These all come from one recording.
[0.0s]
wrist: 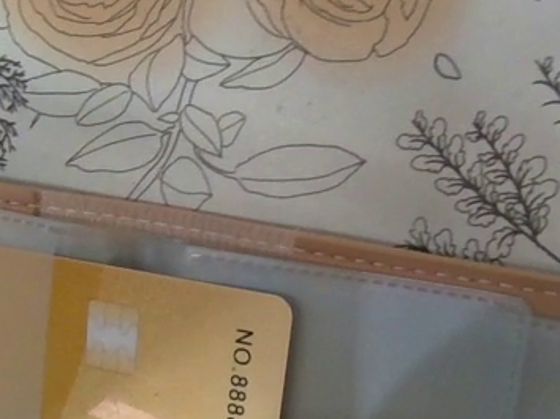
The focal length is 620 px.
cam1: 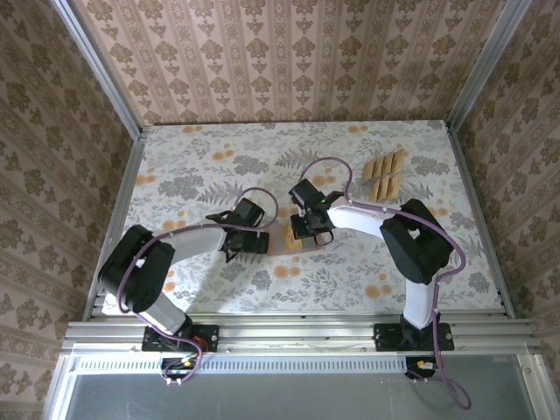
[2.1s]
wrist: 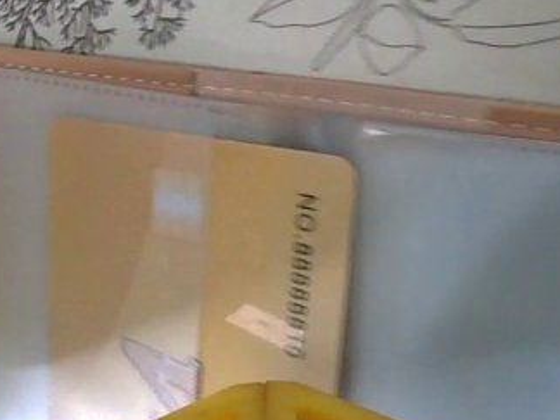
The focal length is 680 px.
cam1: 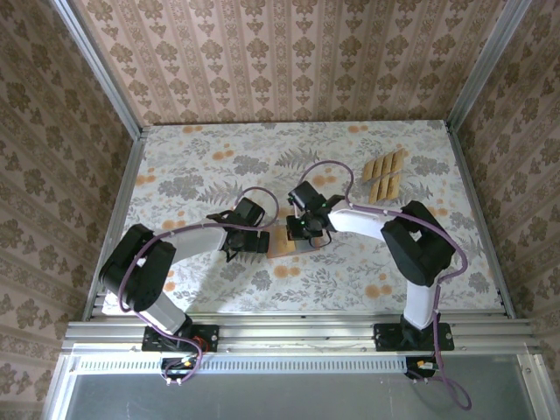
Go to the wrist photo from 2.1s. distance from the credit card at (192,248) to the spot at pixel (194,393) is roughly 1 in
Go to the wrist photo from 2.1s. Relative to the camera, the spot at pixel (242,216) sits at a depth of 4 in.
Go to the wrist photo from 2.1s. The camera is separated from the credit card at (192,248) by 4 in.
